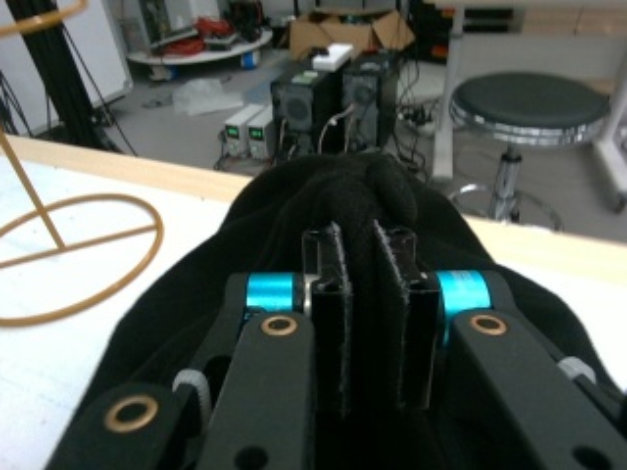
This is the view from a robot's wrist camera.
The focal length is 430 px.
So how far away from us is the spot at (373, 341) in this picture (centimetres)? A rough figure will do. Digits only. 9
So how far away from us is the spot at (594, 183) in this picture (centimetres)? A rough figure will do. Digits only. 152
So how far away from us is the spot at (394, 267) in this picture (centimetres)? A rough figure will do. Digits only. 9
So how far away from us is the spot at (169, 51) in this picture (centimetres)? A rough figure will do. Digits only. 267
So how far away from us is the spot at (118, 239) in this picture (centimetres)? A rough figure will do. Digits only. 36
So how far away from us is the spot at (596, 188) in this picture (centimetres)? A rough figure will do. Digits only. 149
